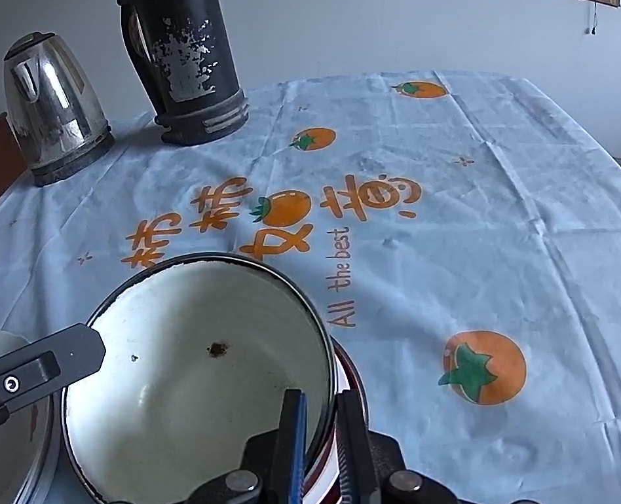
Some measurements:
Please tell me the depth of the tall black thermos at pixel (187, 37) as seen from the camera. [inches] 17.1 in
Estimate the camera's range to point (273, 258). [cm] 31.4 cm
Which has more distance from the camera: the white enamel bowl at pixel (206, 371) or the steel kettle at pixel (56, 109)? The steel kettle
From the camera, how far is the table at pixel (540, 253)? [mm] 281 mm
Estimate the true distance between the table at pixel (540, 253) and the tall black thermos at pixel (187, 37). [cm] 45.3 cm
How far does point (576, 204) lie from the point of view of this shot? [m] 0.321 m
